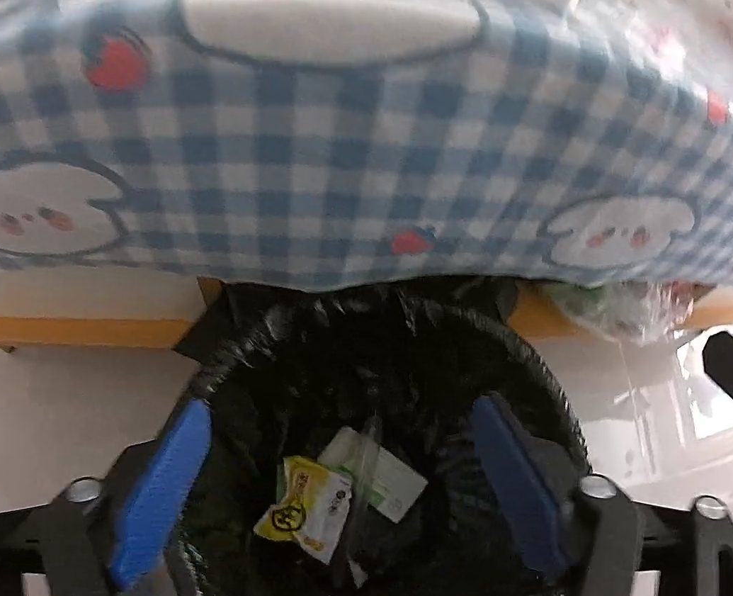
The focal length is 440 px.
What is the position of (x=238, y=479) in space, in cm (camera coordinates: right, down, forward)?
(-10.2, 14.7, 32.0)

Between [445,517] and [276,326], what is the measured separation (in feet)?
0.932

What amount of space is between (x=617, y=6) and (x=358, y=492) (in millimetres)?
475

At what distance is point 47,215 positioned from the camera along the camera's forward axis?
0.175 metres

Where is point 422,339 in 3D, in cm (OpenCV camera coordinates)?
(4.1, 3.0, 31.7)

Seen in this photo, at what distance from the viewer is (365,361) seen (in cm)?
34.4

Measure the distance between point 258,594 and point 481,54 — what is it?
1.112ft

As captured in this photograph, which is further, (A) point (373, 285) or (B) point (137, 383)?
(B) point (137, 383)

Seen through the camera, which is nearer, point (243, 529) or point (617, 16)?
point (617, 16)

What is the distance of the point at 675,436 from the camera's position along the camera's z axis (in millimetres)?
591

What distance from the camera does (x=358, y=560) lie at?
0.399 meters

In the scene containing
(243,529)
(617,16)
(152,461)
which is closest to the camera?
(152,461)

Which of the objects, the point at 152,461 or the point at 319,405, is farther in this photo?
the point at 319,405

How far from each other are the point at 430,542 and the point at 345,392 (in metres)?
0.193

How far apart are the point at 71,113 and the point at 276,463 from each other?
1.222 feet

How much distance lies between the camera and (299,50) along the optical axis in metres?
0.126

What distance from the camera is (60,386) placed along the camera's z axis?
0.467 meters

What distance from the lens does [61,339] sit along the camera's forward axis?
348mm

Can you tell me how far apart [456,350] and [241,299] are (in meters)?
0.166

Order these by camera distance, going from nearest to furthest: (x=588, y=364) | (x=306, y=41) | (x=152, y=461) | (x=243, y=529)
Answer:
1. (x=152, y=461)
2. (x=306, y=41)
3. (x=243, y=529)
4. (x=588, y=364)

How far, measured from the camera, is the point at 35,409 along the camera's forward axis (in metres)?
0.445

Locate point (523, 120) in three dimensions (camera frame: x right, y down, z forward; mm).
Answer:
(65, -72, 160)

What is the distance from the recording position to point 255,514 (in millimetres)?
370
